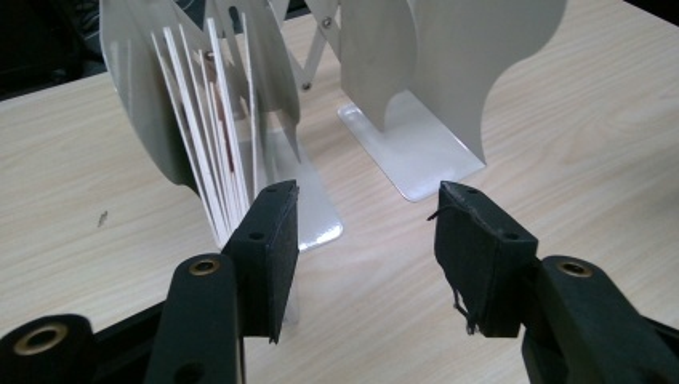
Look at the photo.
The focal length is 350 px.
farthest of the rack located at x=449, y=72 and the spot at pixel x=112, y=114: the spot at pixel x=112, y=114
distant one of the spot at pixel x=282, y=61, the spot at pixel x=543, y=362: the spot at pixel x=282, y=61
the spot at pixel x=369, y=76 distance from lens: 0.291 m
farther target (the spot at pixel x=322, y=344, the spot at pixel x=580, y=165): the spot at pixel x=580, y=165
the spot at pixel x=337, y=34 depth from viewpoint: 0.304 m
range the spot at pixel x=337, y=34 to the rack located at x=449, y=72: 0.105 m
